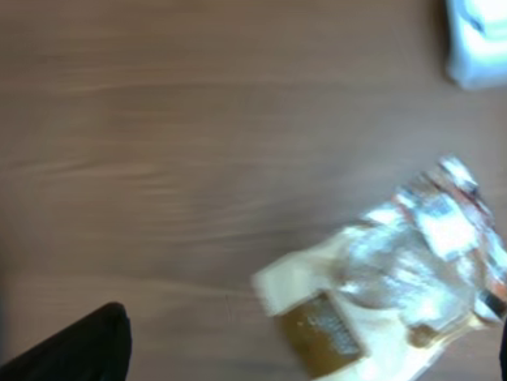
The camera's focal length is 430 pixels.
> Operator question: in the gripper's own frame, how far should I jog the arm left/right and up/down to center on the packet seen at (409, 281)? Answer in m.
Right 0.092 m; down 0.184 m.
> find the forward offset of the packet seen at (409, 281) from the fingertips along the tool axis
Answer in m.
0.237 m.
